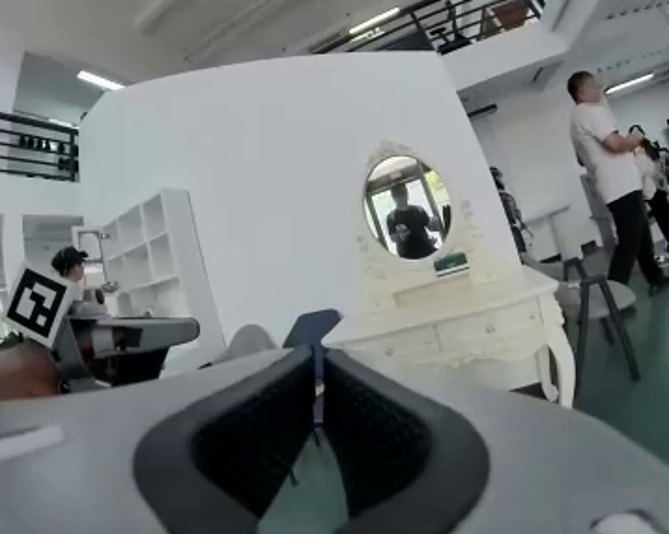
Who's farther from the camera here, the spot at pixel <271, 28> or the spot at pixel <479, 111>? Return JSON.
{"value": "spot at pixel <271, 28>"}
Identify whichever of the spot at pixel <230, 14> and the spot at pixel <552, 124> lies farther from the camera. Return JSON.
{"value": "spot at pixel <230, 14>"}
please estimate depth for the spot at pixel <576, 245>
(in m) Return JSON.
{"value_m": 3.22}
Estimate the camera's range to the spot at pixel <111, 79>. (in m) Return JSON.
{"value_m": 3.42}
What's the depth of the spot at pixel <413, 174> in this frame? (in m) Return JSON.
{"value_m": 1.43}
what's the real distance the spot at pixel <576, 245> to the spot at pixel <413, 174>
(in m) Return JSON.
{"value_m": 3.39}
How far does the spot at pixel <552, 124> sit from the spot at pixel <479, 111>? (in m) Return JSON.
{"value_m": 1.16}
